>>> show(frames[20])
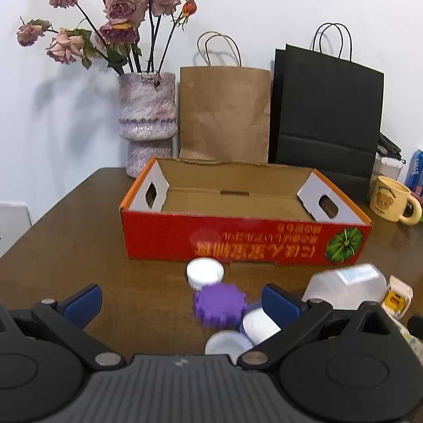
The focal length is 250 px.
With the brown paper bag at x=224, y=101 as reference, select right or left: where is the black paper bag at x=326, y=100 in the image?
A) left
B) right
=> B
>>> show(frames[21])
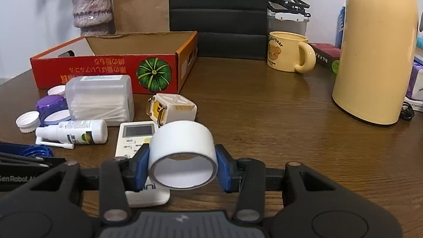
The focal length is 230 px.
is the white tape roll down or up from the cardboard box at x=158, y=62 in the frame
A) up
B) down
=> B
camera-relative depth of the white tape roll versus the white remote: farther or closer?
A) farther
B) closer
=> B
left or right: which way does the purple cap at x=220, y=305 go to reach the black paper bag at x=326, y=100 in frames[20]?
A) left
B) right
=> B
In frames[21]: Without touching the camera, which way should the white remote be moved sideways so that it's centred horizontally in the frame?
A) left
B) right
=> B
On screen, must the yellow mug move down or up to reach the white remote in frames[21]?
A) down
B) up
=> A
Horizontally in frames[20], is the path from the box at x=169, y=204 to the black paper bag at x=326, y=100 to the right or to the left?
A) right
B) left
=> A
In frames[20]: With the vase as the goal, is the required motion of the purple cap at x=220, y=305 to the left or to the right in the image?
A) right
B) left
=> B
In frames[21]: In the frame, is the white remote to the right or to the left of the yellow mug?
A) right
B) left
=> B
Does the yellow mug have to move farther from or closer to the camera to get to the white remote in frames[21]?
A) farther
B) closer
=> B
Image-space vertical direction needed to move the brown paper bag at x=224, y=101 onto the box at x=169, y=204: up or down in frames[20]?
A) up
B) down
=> B
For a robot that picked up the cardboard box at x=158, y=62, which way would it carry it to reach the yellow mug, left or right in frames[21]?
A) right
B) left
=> A
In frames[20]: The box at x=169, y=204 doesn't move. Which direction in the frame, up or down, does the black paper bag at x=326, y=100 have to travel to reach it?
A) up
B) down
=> B
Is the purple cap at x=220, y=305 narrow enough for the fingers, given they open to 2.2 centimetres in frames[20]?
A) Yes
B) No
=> B
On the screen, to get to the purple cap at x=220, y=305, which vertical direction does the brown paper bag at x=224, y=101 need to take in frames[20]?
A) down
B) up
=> A
